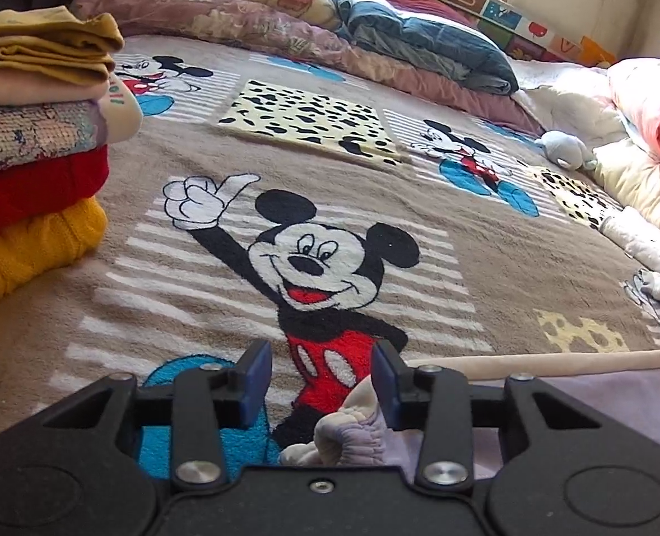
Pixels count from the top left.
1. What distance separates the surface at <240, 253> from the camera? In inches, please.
13 inches
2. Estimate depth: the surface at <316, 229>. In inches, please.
15 inches
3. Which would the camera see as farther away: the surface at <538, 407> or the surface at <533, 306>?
The surface at <533, 306>
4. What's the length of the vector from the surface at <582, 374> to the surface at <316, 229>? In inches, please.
11 inches
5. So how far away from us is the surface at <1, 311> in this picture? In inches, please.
8 inches
